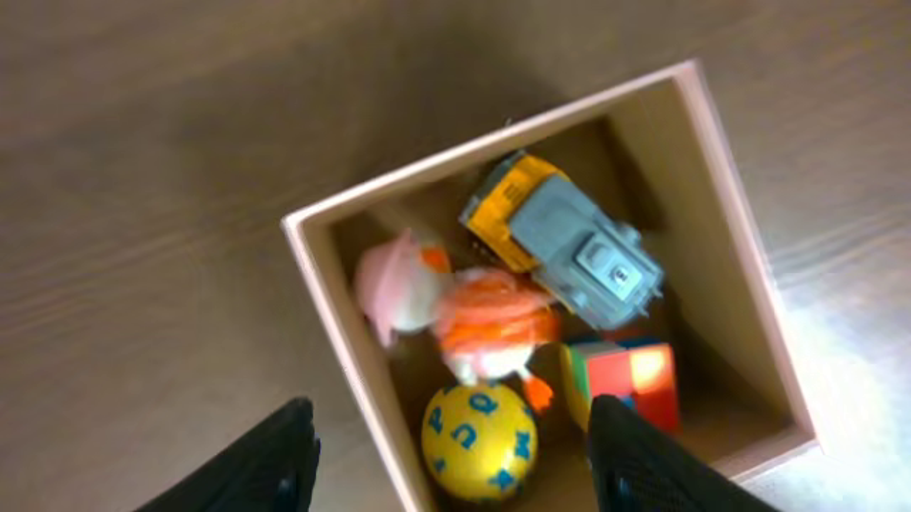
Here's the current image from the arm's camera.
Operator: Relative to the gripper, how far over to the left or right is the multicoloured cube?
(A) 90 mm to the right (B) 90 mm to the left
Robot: A
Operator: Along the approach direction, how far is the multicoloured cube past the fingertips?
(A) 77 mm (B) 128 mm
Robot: B
